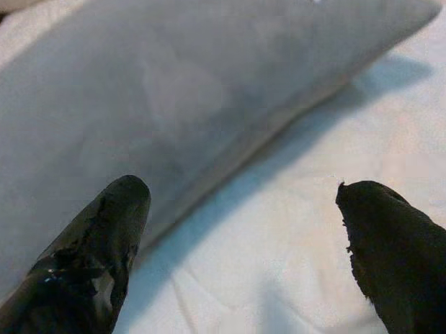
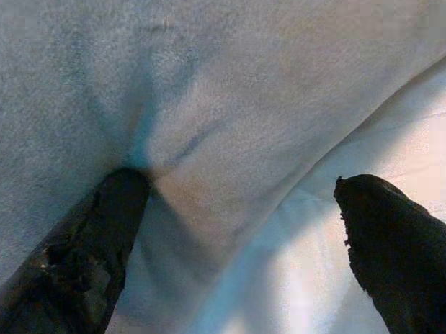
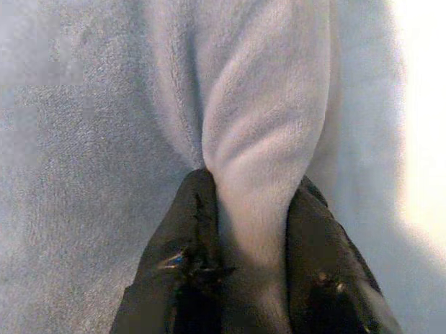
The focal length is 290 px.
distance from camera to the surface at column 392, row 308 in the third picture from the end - 7.1 centimetres
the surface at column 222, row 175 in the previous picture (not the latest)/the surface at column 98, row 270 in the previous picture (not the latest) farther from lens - the surface at column 222, row 175 in the previous picture (not the latest)
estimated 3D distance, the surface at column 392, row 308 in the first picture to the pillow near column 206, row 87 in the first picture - 14.9 centimetres
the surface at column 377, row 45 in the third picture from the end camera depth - 21.7 centimetres
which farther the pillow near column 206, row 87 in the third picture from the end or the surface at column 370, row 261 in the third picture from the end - the pillow near column 206, row 87 in the third picture from the end
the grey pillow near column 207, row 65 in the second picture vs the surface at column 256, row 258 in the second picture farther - the surface at column 256, row 258 in the second picture
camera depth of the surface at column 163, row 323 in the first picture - 23.5 centimetres
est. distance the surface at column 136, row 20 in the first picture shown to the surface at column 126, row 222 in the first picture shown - 16.9 centimetres
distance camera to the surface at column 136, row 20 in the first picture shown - 19.7 centimetres
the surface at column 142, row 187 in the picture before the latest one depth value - 9.0 centimetres
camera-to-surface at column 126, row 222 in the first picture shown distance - 7.9 centimetres
